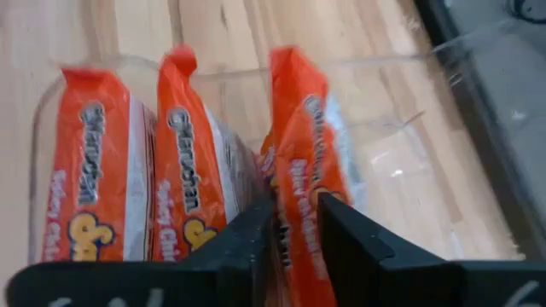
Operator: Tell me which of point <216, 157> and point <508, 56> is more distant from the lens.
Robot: Point <508, 56>
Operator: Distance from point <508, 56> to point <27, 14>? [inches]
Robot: 18 inches
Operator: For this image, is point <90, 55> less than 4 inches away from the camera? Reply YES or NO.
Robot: NO
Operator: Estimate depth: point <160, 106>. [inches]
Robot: 4 inches
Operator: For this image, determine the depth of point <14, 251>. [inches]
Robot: 7 inches
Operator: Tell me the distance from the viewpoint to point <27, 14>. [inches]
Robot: 9 inches
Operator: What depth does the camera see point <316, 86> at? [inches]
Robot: 4 inches
